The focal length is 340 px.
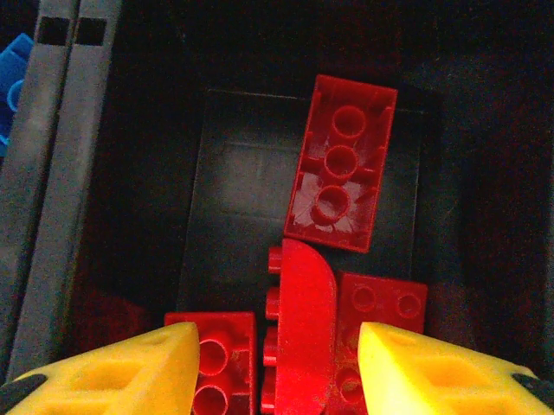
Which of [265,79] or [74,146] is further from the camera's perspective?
[265,79]

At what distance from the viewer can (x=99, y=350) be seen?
74mm

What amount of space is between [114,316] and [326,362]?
6.7 cm

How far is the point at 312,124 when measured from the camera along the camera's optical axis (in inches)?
5.29

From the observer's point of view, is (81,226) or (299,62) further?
(299,62)

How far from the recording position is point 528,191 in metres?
0.080

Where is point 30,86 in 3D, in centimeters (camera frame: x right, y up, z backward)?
(-5.7, 2.9, -7.8)

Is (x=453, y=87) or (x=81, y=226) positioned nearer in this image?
(x=81, y=226)

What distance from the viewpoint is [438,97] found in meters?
0.133

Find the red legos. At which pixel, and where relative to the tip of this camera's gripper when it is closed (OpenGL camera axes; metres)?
(342, 174), offset (0.025, 0.050, -0.040)

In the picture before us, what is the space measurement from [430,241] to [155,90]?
11.1cm

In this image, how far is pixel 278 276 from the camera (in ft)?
0.472

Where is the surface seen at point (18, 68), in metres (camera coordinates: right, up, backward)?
(-0.090, 0.050, -0.118)

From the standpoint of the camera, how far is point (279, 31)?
0.108m

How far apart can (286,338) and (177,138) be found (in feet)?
0.262

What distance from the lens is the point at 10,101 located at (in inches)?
4.57

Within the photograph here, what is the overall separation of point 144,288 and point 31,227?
0.142 feet

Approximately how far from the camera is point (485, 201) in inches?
3.87
